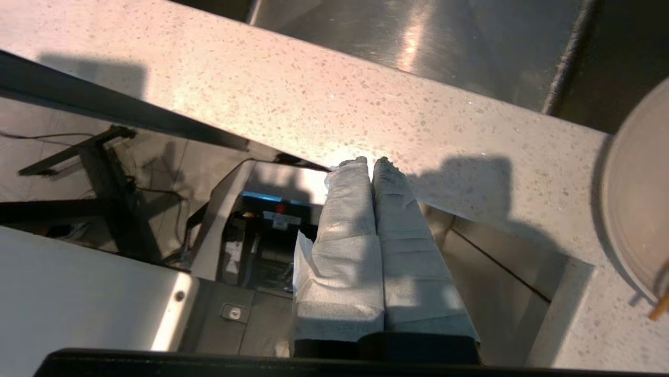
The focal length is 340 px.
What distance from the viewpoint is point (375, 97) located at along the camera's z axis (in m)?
0.295

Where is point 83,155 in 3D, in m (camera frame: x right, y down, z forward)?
(-0.916, -0.121, 1.221)

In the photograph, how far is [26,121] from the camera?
1.369 meters

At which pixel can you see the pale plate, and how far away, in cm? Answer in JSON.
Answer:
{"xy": [635, 199], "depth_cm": 25.5}

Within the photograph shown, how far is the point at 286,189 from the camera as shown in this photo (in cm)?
96.6

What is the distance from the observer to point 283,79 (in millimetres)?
309

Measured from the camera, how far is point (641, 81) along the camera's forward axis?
0.300 meters

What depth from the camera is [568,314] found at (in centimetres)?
27.5

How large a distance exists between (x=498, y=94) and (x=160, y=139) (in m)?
1.235

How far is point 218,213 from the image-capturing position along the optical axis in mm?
978

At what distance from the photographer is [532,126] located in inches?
10.72

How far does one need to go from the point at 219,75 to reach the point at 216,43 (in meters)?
0.031

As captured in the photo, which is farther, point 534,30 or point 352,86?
point 534,30

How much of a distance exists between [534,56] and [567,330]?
372mm

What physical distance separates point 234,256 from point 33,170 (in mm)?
964

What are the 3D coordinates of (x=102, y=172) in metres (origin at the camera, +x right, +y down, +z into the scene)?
(-0.827, -0.061, 1.195)

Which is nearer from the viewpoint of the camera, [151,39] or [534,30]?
[151,39]

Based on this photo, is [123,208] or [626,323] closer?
[626,323]
